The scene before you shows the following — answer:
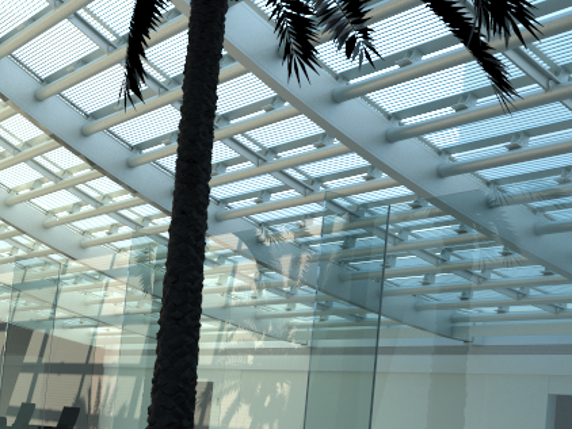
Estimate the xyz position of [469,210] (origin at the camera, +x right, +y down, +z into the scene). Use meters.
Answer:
(1.10, -0.02, 7.14)

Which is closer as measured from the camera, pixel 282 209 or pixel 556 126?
pixel 556 126

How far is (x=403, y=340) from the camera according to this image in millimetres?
7441

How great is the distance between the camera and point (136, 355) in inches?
387

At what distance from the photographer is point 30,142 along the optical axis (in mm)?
22541

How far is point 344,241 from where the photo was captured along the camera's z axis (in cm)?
760

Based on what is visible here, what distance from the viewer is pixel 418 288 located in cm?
741

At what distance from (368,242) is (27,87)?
507 inches

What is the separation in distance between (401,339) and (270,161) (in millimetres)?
10736

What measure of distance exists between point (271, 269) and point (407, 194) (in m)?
9.50

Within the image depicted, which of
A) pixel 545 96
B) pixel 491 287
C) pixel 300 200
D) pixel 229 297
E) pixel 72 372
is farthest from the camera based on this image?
pixel 300 200

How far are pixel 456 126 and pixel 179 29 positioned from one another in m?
3.76

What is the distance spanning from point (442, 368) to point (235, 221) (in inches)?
567

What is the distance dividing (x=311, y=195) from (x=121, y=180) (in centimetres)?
359

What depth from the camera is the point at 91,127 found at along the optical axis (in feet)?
64.1

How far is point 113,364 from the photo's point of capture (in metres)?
11.0

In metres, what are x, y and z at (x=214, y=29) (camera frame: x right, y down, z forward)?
(-0.47, -1.20, 7.84)

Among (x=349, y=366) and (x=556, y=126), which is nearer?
(x=349, y=366)

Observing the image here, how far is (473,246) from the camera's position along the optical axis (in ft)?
23.1

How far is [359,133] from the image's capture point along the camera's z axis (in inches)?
607

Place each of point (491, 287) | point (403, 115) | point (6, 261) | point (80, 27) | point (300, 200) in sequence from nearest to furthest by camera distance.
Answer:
point (491, 287), point (403, 115), point (80, 27), point (300, 200), point (6, 261)

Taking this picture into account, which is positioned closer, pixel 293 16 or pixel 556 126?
pixel 293 16

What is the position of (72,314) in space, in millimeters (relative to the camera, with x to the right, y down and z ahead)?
(-2190, 1032, 12048)
